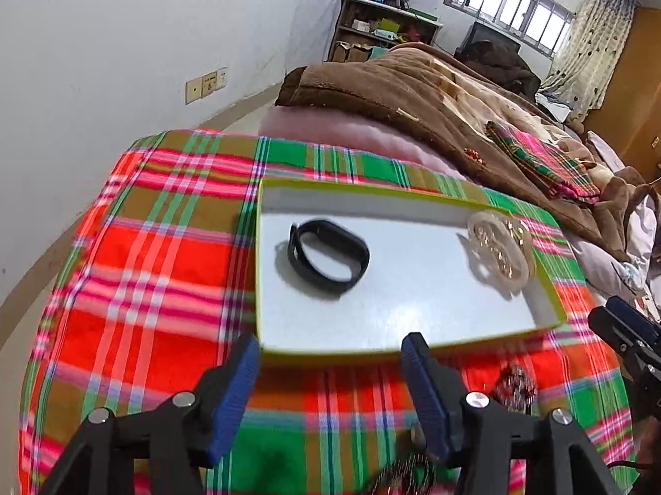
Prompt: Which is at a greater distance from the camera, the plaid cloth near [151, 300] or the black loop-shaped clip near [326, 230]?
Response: The black loop-shaped clip.

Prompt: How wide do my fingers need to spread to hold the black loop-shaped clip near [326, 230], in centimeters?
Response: 6.6 centimeters.

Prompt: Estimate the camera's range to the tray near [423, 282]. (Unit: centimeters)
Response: 25.5 centimeters.

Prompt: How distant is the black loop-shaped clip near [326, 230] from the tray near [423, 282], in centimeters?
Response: 9.4 centimeters.

